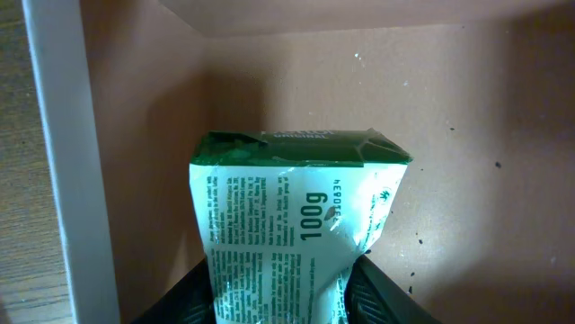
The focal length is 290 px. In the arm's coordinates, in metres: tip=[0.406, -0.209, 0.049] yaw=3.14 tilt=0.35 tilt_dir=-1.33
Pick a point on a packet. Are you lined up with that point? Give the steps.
Packet: pixel (294, 189)
Going straight down, the gripper lands at: (285, 266)
Offset right in the picture ~ 0.004 m
Offset up in the picture ~ 0.030 m
Picture right, in the arm's axes = (cos(yaw), sin(yaw)) = (cos(3.14), sin(3.14)) = (-1.000, 0.002)
Picture up, in the arm's axes = (-sin(yaw), cos(yaw)) = (-0.002, -1.000)
Move = offset right * picture right + offset up * picture up = 0.004 * (-1.000, 0.002) + 0.030 * (-0.002, -1.000) = (-0.004, -0.030) m
New position = tip + move = (0.406, -0.209) + (-0.004, -0.030) = (0.402, -0.239) m
Length of the move = sqrt((-0.004)**2 + (-0.030)**2) = 0.030 m
Lined up (within 0.02 m)? 0.030 >= 0.02, so no
